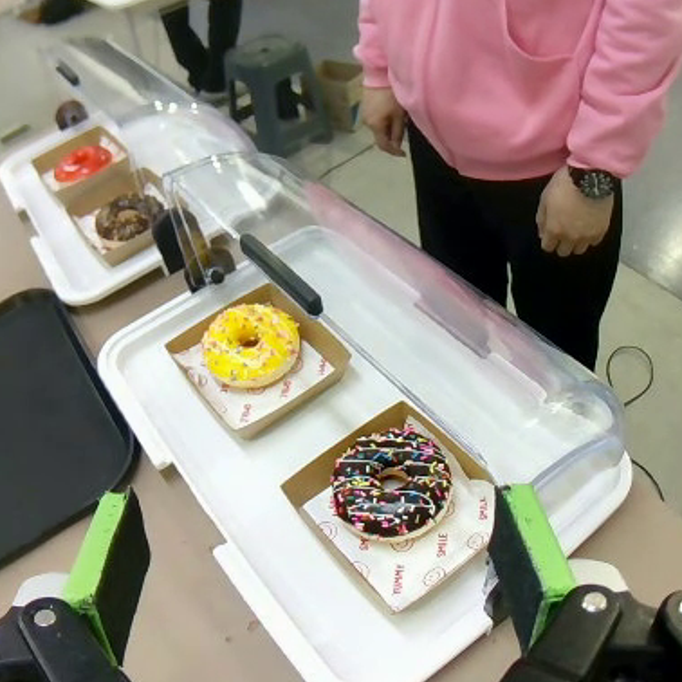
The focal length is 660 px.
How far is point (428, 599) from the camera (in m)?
0.449
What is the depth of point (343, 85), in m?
2.294
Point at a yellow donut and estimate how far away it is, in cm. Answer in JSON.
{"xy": [253, 338], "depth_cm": 62.8}
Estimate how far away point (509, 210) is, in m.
0.774
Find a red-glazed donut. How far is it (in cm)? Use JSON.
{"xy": [92, 157], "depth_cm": 94.8}
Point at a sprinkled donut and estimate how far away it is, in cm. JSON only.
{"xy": [385, 513], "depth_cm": 48.2}
